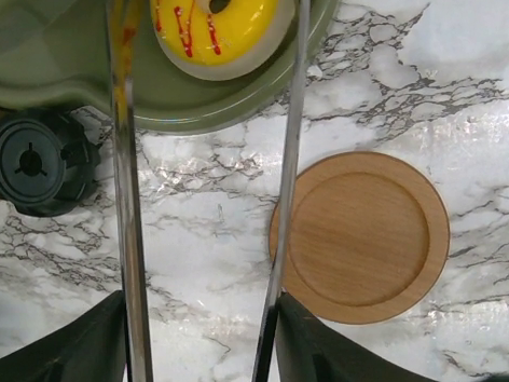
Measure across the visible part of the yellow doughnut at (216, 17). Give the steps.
Physical span ≈ 5.9 cm
Edges: (156, 32), (284, 32)
Apparent span = 284 - 156 = 128 px
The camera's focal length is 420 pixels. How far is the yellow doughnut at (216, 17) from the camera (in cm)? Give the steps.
Depth = focal length × physical span / apparent span = 420 × 5.9 / 128 = 19.4 cm
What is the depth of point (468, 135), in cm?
20.4
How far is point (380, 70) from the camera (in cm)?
20.7
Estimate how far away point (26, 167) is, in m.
0.224
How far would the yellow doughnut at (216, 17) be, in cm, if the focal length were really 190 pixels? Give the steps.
Depth = focal length × physical span / apparent span = 190 × 5.9 / 128 = 8.8 cm
